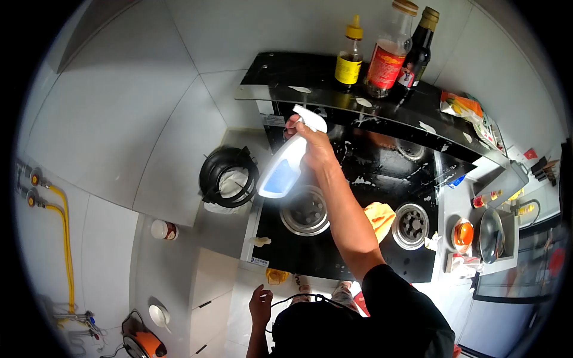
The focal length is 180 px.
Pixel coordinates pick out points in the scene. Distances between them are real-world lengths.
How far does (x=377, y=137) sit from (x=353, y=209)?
0.624 metres

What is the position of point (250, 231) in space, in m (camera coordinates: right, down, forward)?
(-0.187, 0.196, 0.741)

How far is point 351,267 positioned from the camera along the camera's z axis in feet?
1.294

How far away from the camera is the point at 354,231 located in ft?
1.282

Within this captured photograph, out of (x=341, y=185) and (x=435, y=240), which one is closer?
(x=341, y=185)

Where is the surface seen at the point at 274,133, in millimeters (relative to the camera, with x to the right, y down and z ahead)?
(-78, -201, 684)

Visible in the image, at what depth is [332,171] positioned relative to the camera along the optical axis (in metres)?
0.419

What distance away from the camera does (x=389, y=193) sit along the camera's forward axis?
0.767 m

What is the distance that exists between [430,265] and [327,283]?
0.892 metres

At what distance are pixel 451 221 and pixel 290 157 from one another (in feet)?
3.045

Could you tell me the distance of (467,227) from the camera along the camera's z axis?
0.586 meters

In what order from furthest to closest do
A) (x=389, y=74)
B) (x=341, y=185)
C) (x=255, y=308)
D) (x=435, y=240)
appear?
(x=435, y=240), (x=255, y=308), (x=341, y=185), (x=389, y=74)

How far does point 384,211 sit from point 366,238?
40.7cm

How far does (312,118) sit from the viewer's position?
0.390 metres

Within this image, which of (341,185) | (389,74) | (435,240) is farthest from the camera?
(435,240)

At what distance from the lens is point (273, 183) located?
0.483 m

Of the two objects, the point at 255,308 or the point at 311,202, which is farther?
the point at 311,202

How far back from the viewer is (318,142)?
393mm

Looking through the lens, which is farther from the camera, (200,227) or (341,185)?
(200,227)

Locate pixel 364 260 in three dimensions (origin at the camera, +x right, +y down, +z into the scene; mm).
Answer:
(156, 169, 367)

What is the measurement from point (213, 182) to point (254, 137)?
0.952 feet

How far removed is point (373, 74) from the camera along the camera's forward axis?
0.292 meters

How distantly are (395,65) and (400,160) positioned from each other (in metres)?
0.641
